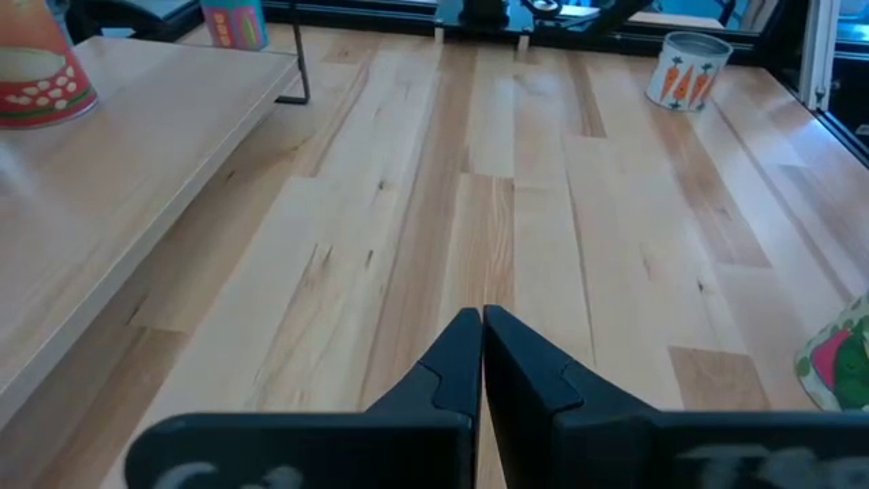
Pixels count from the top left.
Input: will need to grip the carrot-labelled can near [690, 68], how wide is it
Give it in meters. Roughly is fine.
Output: 0.06 m
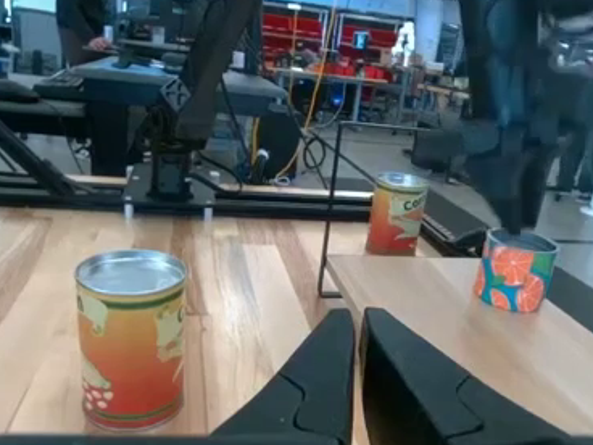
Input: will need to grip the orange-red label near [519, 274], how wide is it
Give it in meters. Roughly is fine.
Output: 0.06 m
